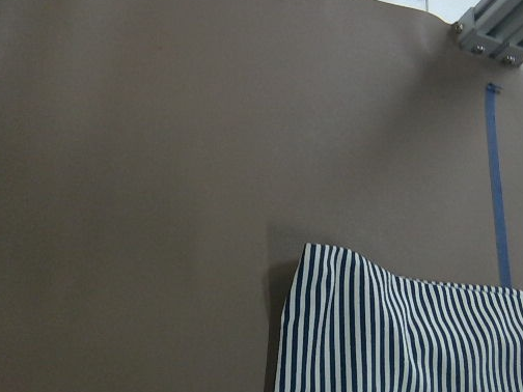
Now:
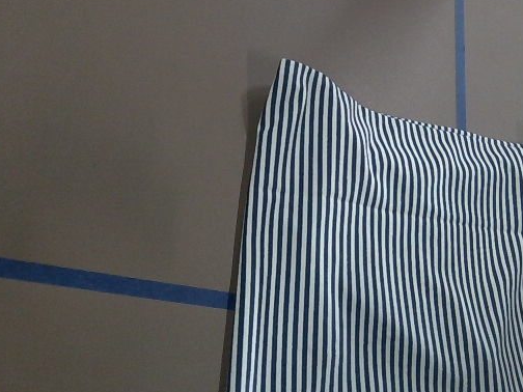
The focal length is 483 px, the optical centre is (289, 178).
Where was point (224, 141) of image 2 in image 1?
[246, 338]
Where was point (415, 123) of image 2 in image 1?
[455, 287]
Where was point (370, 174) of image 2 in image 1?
[411, 361]
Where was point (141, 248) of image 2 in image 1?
out of view
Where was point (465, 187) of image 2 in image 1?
[517, 360]
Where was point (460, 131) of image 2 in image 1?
[505, 289]
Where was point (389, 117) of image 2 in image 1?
[426, 284]
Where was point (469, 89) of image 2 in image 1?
[510, 237]
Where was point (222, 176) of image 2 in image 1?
[245, 382]
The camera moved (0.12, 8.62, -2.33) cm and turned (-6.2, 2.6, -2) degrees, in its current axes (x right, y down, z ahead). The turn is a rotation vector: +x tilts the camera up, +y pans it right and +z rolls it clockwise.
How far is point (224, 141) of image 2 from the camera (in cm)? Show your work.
Same point in image 1: (246, 338)
Lens distortion: small
With the camera's turn undone = (246, 338) rotated by (6.2, -2.6, 2) degrees = (221, 281)
Shift in y = 281 - 141 = 140 px
Pixels from centre = 281 - 178 = 103 px
Depth = (focal length · move down - pixels from centre · move ahead) / shift = (483 · 8.62 - 103 · (-2.33)) / 140 = (4163.46 - (-239.99)) / 140 = 4403.45 / 140 = 31.5 cm
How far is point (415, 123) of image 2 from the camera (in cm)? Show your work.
Same point in image 1: (455, 287)
Lens distortion: small
With the camera's turn undone = (455, 287) rotated by (6.2, -2.6, 2) degrees = (425, 237)
Shift in y = 237 - 123 = 114 px
Pixels from centre = 237 - 178 = 59 px
Depth = (focal length · move down - pixels from centre · move ahead) / shift = (483 · 8.62 - 59 · (-2.33)) / 114 = (4163.46 - (-137.47)) / 114 = 4300.93 / 114 = 37.7 cm
